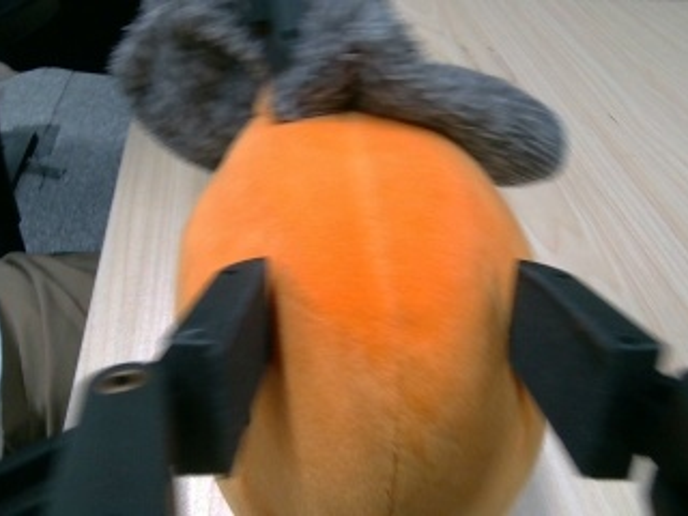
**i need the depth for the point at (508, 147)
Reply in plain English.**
The range from the camera to the point at (508, 147) is 5.3 in.

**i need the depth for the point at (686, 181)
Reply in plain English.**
The range from the camera to the point at (686, 181) is 12.0 in.

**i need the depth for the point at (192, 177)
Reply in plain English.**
The range from the camera to the point at (192, 177) is 10.7 in.

